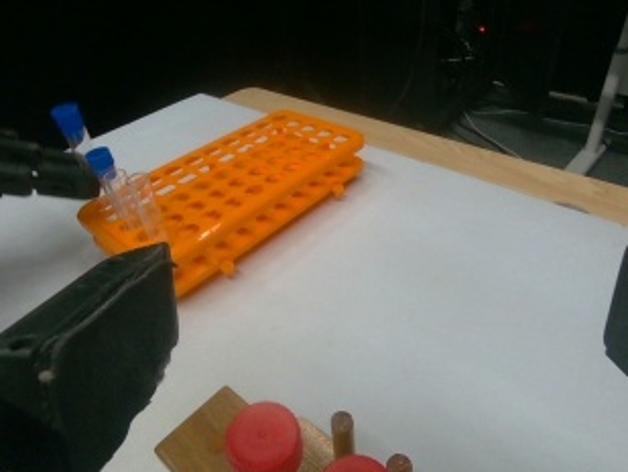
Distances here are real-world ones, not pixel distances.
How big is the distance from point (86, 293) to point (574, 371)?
28.3cm

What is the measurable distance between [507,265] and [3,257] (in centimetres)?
44.2

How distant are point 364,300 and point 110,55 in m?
1.161

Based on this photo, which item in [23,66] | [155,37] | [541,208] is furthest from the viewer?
[155,37]

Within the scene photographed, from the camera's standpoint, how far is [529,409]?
0.246 metres

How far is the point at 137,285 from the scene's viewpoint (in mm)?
76

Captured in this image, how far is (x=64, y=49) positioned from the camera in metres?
1.095

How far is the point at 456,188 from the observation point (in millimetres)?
427

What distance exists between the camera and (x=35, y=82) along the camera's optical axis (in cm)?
106.3

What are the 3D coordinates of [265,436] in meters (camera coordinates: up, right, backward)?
(-0.054, -0.013, -0.119)

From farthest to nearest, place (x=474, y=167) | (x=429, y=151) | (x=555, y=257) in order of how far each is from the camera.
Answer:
(x=429, y=151)
(x=474, y=167)
(x=555, y=257)

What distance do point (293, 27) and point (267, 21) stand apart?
0.325ft

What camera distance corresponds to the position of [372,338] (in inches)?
11.80

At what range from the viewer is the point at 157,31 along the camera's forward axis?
1293 millimetres

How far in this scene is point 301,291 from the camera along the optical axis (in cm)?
34.2

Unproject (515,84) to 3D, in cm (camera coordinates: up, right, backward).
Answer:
(64.1, 85.3, -180.5)

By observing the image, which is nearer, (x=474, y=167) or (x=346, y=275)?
(x=346, y=275)

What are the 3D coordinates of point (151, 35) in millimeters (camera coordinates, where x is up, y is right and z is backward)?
(568, -458, -1281)

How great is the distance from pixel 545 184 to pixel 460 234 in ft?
0.500

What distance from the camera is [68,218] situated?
1.504 ft

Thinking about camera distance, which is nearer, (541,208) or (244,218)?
(244,218)

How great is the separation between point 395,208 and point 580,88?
1.937m

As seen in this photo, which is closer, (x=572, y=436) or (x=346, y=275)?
(x=572, y=436)
